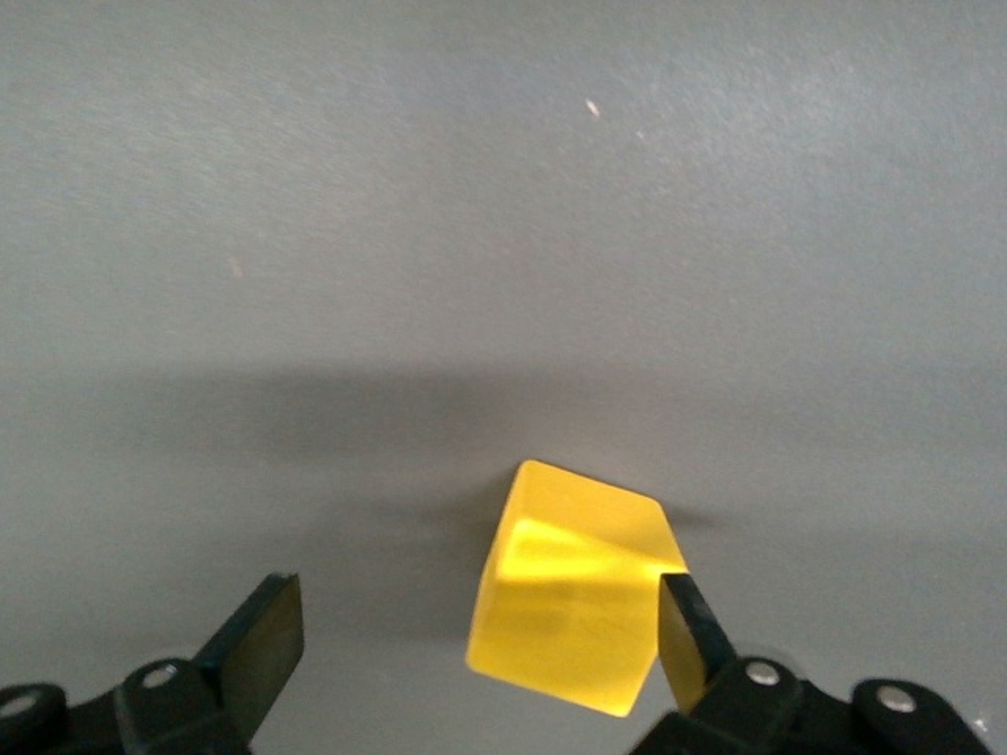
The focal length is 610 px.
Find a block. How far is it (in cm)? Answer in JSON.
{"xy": [573, 606], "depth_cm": 16.3}
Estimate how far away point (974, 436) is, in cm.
20.1
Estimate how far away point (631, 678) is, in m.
0.17
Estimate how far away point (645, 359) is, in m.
0.20
